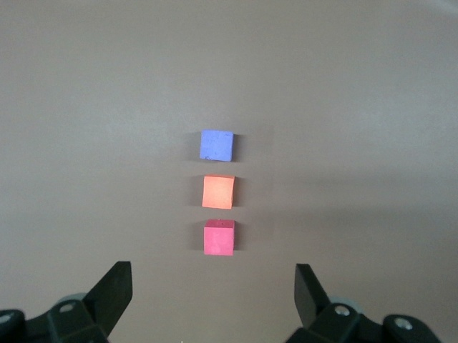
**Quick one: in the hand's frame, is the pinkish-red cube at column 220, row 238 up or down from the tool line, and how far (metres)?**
down: 0.104 metres

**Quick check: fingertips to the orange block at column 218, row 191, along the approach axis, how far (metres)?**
0.401 metres

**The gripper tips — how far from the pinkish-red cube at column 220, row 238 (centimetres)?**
41.2 centimetres

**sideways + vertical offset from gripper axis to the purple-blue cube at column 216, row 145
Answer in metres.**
left: 0.020 metres, up: 0.086 metres

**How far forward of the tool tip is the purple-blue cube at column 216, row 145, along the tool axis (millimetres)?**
396 millimetres

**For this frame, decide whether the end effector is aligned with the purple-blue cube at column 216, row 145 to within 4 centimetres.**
nope

